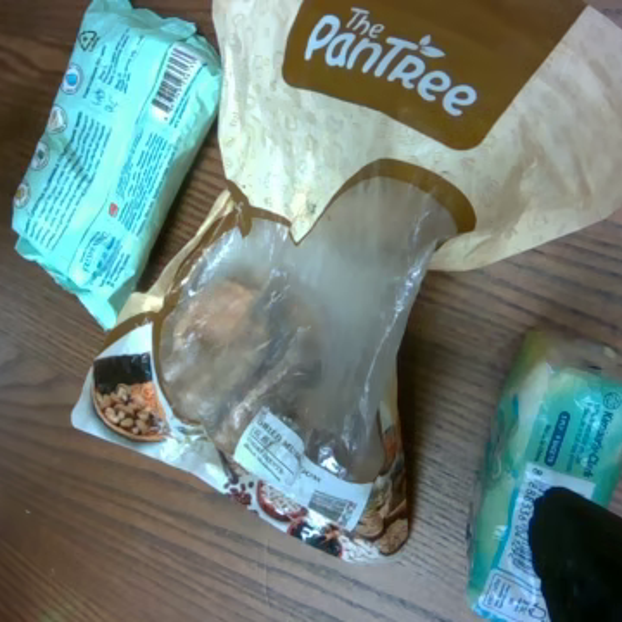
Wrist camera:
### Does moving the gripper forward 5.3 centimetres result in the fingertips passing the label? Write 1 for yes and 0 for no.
0

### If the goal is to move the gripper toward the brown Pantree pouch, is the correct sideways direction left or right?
right

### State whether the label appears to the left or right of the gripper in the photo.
right

